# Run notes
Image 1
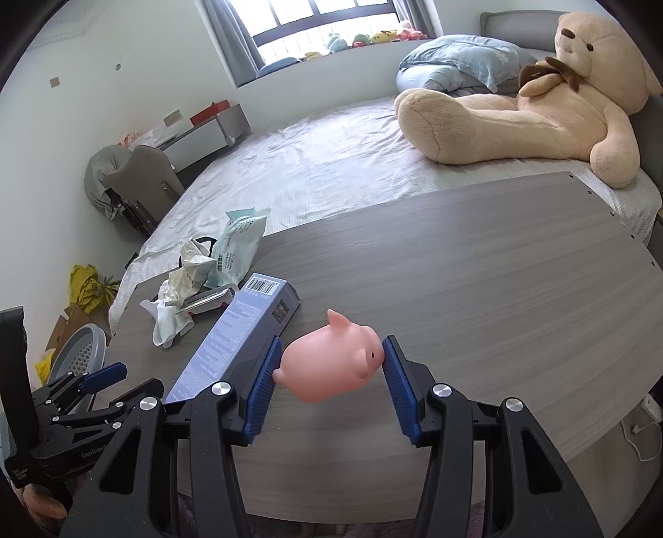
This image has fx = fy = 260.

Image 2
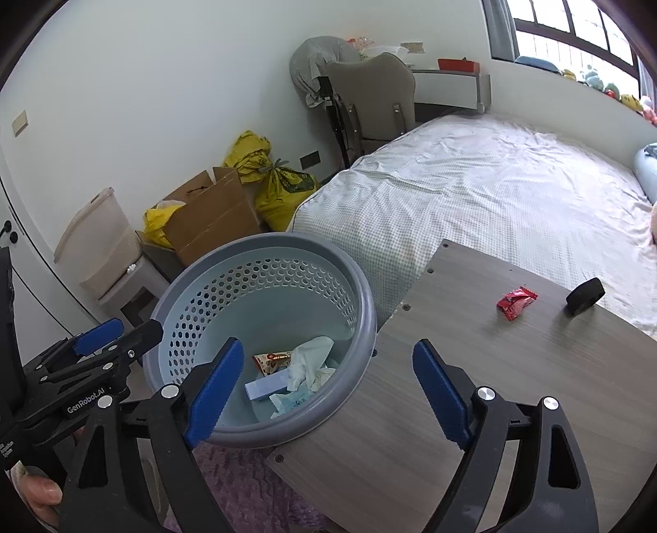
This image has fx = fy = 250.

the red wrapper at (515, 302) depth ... 0.20 meters
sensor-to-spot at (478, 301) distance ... 0.22 meters
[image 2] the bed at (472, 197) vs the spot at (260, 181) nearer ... the bed at (472, 197)
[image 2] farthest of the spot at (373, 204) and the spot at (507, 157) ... the spot at (507, 157)
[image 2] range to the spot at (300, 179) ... 1.27 meters
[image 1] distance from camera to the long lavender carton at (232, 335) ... 0.19 meters
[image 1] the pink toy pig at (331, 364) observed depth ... 0.10 meters
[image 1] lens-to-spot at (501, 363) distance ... 0.14 meters
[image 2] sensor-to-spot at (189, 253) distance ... 0.91 meters
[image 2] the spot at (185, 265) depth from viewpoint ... 0.92 meters
